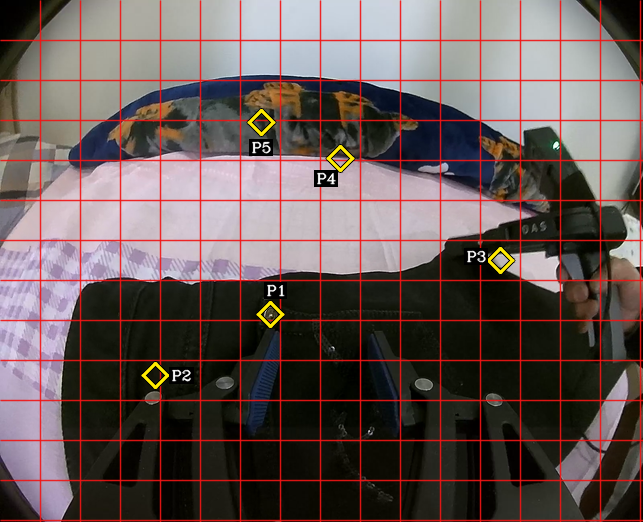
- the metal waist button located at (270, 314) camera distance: 12.9 cm
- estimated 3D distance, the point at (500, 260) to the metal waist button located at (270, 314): 31.1 cm
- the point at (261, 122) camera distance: 26.6 cm
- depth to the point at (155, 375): 9.2 cm
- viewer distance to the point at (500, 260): 27.4 cm
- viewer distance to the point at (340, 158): 32.8 cm
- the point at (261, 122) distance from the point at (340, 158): 12.4 cm
